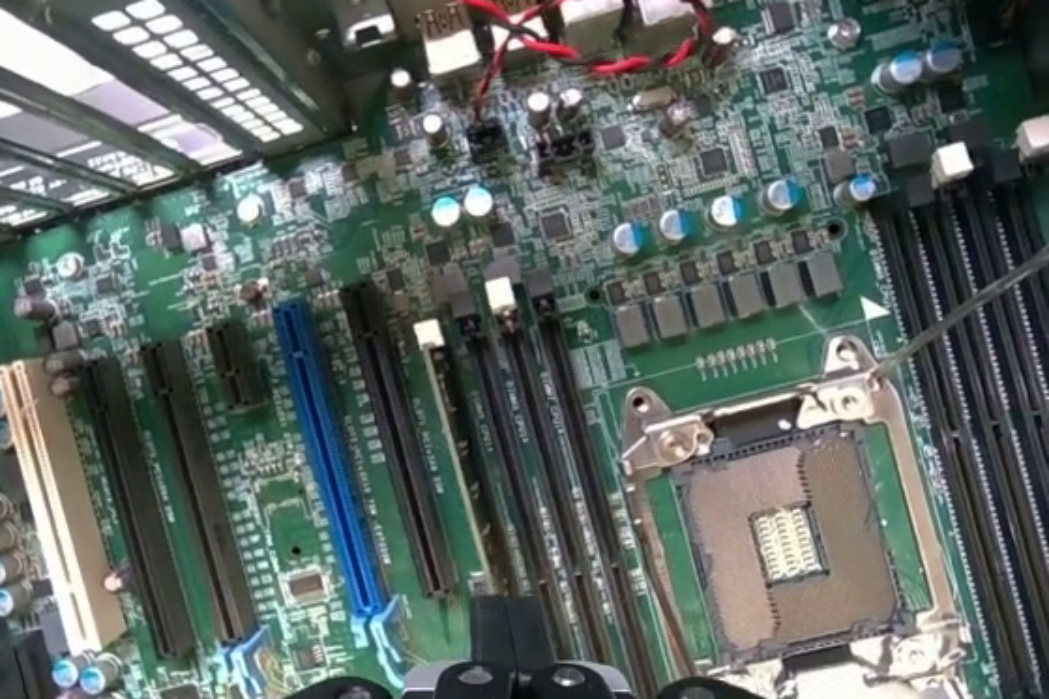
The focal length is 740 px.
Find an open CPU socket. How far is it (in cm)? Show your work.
Position in the image: (778, 533)
Endpoints: (654, 589), (936, 519)
Span in the image = sqrt((936 - 654)^2 + (589 - 519)^2) = 291 px
True span ≈ 7.8 cm
Distance = focal length * true span / span in the image = 740 * 7.8 / 291 = 19.8 cm
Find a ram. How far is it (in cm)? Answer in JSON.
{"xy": [454, 450], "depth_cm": 20.2}
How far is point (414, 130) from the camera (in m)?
0.211
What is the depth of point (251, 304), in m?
0.217
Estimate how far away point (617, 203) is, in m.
0.205
